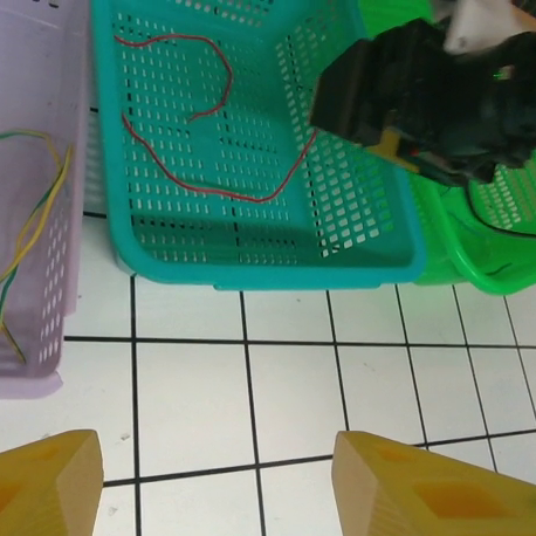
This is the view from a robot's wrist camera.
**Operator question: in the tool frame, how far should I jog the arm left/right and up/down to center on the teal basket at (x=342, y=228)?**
right: 118mm / down: 72mm

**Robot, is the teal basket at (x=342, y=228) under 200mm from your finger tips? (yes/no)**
no

